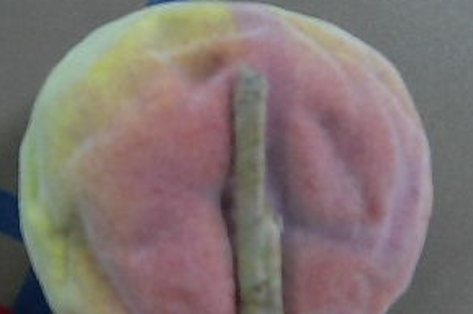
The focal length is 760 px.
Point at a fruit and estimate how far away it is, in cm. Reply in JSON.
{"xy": [126, 224], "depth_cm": 12.7}
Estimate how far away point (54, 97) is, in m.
0.14
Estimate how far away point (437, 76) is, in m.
0.20
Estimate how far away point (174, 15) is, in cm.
13.6
